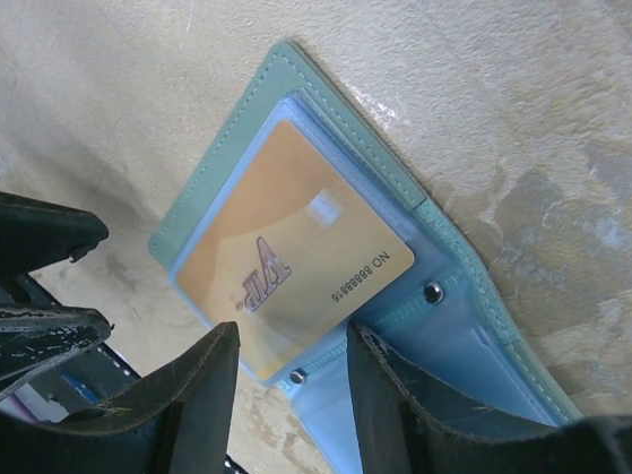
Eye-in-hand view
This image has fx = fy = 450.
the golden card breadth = 5.4 cm
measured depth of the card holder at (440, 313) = 12.4 cm
